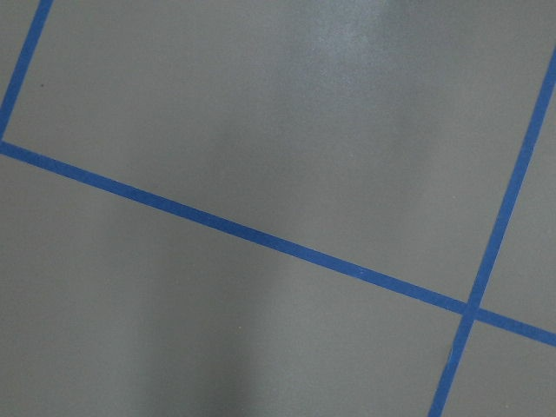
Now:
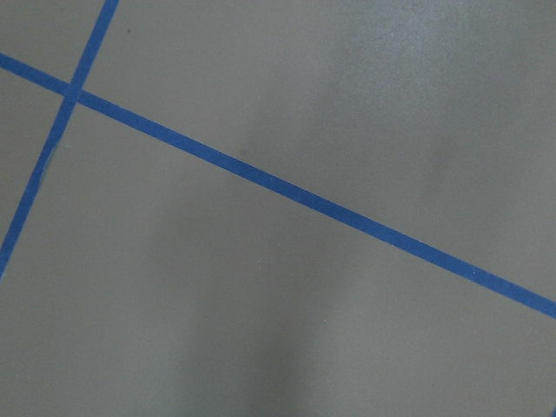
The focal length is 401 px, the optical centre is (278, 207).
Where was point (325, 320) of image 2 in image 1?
[240, 328]
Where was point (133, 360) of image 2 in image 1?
[68, 385]
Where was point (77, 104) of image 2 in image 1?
[1, 155]
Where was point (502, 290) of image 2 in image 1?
[387, 285]
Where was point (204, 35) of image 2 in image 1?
[111, 85]
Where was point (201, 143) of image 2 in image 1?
[116, 181]
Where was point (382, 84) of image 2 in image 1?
[270, 119]
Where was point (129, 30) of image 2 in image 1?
[41, 85]
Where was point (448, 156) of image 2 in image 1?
[331, 176]
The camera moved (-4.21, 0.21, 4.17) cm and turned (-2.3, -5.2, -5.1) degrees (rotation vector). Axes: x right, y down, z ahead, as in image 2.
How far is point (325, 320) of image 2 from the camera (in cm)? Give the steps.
Same point in image 1: (240, 328)
Lens distortion: small
Corrected for the turn = (240, 328) rotated by (2.3, 5.2, 5.1) degrees = (267, 308)
Parallax in x = 267 − 325 = -58 px
Pixels from centre = 267 − 278 = -11 px
Depth = (focal length × move right − pixels from centre × move ahead) ÷ parallax = (401 × (-4.21) − (-11) × 4.17) ÷ (-58) = (-1688.21 − (-45.87)) ÷ (-58) = -1642.34 ÷ (-58) = 28.3 cm
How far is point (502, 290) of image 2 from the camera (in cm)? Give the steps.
Same point in image 1: (387, 285)
Lens distortion: small
Corrected for the turn = (387, 285) rotated by (2.3, 5.2, 5.1) degrees = (419, 282)
Parallax in x = 419 − 502 = -83 px
Pixels from centre = 419 − 278 = 141 px
Depth = (focal length × move right − pixels from centre × move ahead) ÷ parallax = (401 × (-4.21) − 141 × 4.17) ÷ (-83) = (-1688.21 − 587.97) ÷ (-83) = -2276.18 ÷ (-83) = 27.4 cm
